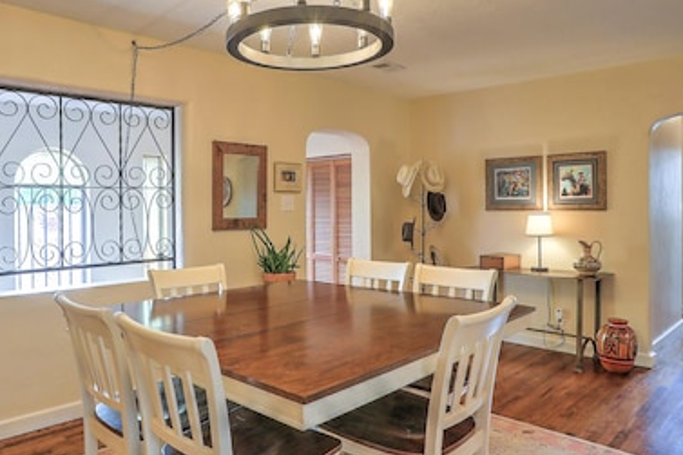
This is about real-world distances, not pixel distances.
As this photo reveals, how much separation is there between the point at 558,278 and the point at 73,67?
12.8ft

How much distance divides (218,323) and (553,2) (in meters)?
2.52

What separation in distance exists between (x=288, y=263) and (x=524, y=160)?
240 cm

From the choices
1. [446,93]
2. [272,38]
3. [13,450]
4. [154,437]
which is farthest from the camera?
[446,93]

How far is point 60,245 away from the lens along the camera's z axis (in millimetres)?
3266

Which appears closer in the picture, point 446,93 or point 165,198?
point 165,198

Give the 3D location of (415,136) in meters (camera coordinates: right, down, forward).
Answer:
(0.77, -0.98, 5.63)

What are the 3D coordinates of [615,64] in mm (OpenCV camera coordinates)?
(2181, -1321, 4354)

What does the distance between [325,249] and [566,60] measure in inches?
119

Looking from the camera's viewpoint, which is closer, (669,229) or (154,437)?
(154,437)

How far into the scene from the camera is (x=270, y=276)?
405 centimetres

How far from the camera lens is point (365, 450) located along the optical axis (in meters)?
1.70

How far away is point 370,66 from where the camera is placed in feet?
13.9

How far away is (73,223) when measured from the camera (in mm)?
3522

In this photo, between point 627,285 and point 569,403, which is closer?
point 569,403

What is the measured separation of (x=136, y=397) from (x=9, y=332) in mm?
1769

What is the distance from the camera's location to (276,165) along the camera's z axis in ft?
13.9

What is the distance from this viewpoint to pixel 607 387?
155 inches

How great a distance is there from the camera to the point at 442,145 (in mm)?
5441

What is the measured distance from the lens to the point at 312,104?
4520 millimetres

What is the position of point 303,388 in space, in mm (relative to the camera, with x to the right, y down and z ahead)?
(-99, 398, 1308)

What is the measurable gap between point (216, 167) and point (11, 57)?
147 cm

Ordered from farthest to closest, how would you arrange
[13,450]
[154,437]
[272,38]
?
[272,38] > [13,450] > [154,437]
